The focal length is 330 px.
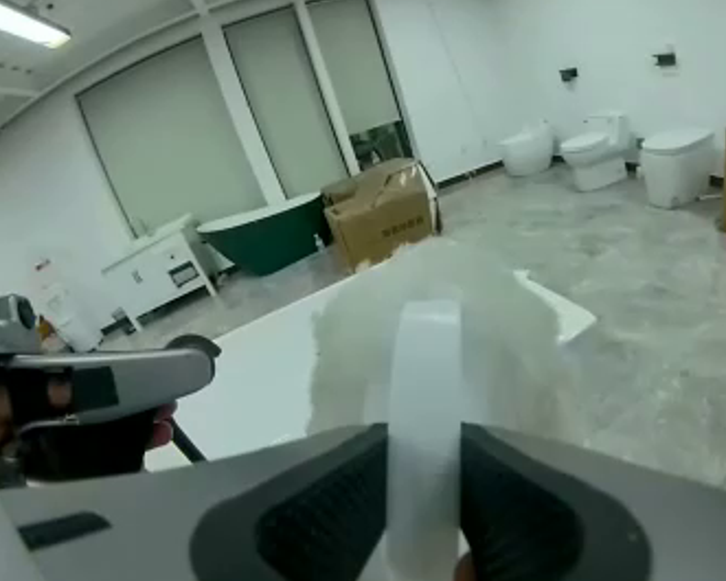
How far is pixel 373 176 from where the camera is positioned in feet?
8.634

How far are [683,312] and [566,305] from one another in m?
0.998

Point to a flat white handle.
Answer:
(424, 435)

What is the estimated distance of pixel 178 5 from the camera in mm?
2498

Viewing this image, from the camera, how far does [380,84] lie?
3.540m

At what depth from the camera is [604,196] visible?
7.287 ft

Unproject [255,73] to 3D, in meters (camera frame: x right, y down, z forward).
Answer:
(-1.272, -2.362, 3.238)

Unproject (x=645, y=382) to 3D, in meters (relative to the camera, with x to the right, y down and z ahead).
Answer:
(0.995, 0.357, 0.910)

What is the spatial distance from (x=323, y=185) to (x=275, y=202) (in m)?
0.598

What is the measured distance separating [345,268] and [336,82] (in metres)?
2.309

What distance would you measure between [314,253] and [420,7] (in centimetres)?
322.5

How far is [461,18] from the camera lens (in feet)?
10.621

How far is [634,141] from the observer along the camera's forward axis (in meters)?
2.254

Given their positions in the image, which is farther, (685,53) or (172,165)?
(172,165)

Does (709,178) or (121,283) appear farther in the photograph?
(121,283)

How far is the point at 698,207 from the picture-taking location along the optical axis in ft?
5.110

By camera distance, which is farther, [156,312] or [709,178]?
[156,312]

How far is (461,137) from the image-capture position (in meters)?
3.775
